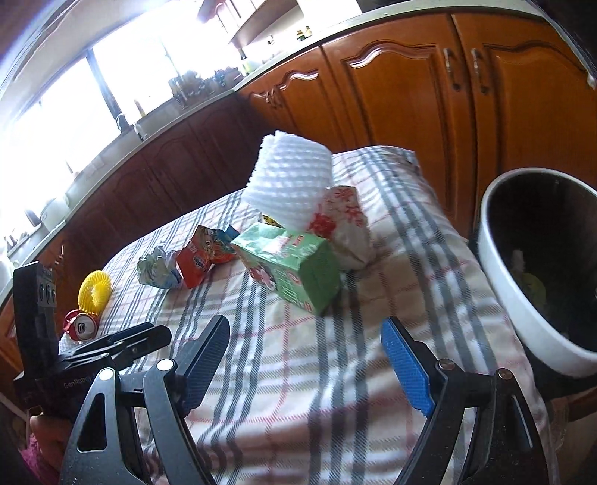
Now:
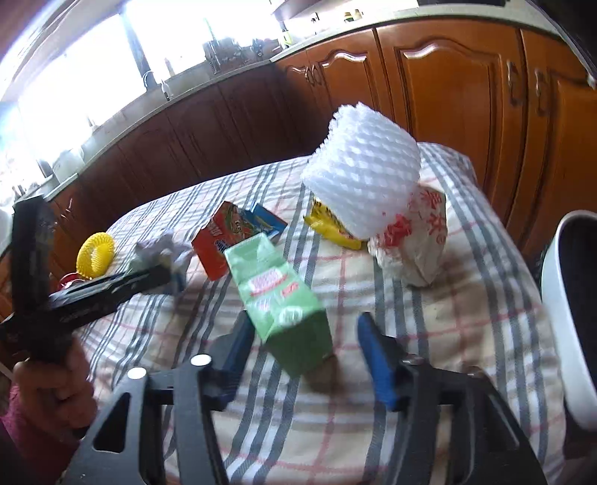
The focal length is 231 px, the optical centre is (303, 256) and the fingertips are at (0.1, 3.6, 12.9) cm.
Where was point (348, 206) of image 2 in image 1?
[278, 212]
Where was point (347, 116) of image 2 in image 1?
[267, 142]
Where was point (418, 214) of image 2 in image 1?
[336, 209]
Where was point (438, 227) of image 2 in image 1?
[355, 214]
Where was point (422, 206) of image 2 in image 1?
[338, 202]
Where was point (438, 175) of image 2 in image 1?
[372, 173]
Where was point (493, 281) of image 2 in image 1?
[415, 250]
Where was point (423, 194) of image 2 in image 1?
[337, 193]
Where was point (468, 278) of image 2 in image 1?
[393, 253]
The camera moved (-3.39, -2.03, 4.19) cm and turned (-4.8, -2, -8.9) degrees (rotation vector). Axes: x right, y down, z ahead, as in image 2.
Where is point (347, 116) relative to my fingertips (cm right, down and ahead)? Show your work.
In image 1: (267, 142)
Lens distortion: too large to triangulate
Depth by eye ≈ 11.1 cm
Right of the camera ≈ 2.5 cm
Down from the camera ≈ -7.9 cm
Offset = (right, down, depth) − fingertips = (2.5, -7.9, 11.1) − (0.1, 3.6, 12.9) = (2.4, -11.5, -1.8) cm
Between the fingers? no
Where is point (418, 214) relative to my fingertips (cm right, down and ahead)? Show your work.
In image 1: (336, 209)
Lens distortion: too large to triangulate
Depth by eye ≈ 11.7 cm
Right of the camera ≈ 6.5 cm
Down from the camera ≈ -2.4 cm
Offset = (right, down, depth) − fingertips = (6.5, -2.4, 11.7) − (0.1, 3.6, 12.9) = (6.4, -6.0, -1.2) cm
Between the fingers? no
